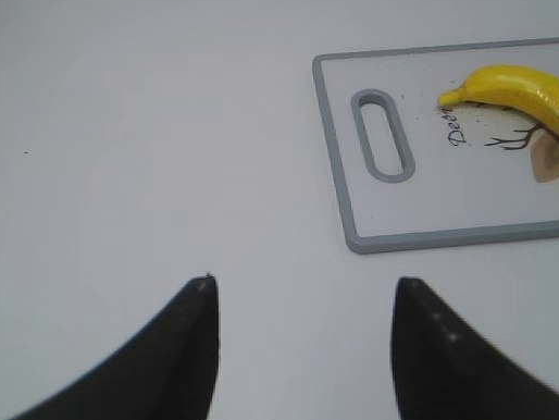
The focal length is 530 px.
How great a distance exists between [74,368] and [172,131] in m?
0.211

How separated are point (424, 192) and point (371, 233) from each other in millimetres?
60

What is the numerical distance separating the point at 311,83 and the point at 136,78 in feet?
0.556

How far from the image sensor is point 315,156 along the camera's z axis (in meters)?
0.450

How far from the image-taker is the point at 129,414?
0.233 feet

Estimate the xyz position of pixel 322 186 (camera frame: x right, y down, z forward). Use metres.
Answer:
(0.035, -0.019, 0.431)

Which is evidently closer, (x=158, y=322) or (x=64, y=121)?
(x=158, y=322)

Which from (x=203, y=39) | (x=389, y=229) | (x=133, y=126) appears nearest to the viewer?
(x=389, y=229)

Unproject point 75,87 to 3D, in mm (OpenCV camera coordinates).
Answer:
(-194, -117, 511)

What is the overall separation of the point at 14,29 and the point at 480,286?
52.4cm

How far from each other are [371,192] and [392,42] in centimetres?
20.0

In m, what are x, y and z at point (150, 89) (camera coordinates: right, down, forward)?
(-0.122, -0.114, 0.506)

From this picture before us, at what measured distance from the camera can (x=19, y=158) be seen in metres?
0.460

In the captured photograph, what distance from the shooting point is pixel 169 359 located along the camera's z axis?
0.086 metres

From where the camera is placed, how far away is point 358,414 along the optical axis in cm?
32.9

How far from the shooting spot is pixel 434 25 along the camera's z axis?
551 mm

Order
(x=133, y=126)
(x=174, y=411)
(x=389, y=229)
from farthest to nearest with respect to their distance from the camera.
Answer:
(x=133, y=126)
(x=389, y=229)
(x=174, y=411)

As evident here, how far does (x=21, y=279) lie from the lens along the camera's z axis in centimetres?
39.2

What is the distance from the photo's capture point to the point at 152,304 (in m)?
0.376

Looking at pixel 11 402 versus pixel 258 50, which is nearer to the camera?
pixel 11 402

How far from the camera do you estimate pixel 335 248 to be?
397mm

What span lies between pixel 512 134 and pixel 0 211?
42.4 cm

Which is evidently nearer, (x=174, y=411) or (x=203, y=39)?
(x=174, y=411)
